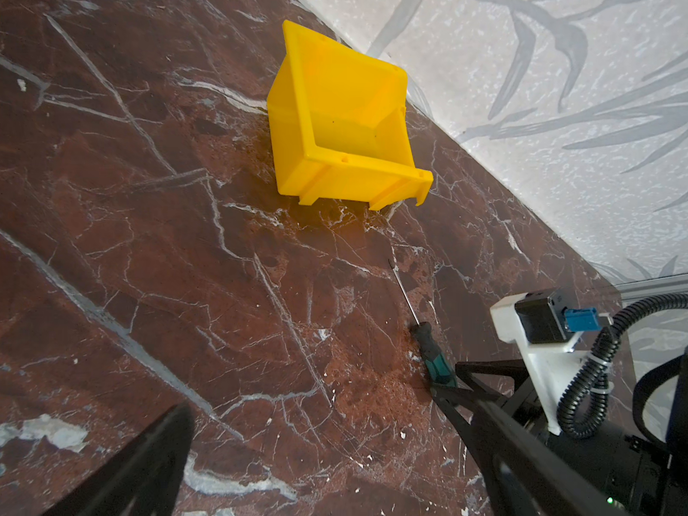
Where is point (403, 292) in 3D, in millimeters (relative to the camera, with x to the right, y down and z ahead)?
(68, 37, 341)

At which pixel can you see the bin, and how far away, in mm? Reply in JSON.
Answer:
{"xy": [335, 179], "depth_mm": 260}

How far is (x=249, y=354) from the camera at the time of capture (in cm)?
22.9

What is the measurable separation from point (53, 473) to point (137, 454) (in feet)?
0.518

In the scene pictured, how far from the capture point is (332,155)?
22.6cm

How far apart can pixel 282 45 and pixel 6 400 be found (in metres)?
0.377

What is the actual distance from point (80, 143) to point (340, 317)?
0.802 feet

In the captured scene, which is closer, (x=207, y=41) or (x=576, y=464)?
(x=576, y=464)

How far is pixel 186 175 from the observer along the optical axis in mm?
237

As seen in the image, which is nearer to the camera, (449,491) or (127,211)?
(127,211)

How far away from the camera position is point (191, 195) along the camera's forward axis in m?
0.235

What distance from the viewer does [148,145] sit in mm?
226

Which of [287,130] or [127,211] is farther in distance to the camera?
[287,130]

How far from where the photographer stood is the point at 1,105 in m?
0.181

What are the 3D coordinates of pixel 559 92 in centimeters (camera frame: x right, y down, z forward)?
(31.6, -22.8, 43.9)

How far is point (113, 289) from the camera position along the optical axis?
0.626 ft

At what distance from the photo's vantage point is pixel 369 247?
1.083 feet

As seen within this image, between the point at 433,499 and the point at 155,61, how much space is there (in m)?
0.464

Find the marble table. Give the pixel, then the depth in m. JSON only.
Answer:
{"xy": [144, 268], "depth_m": 0.204}
